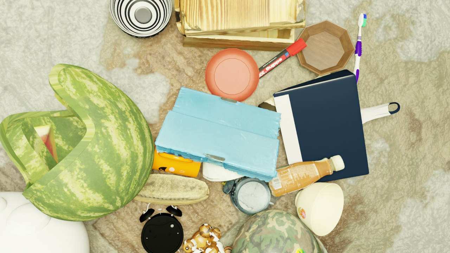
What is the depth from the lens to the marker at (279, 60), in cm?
72.7
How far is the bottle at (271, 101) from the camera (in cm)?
73.8
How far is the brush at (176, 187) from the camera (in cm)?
68.5
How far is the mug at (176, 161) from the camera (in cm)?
66.5
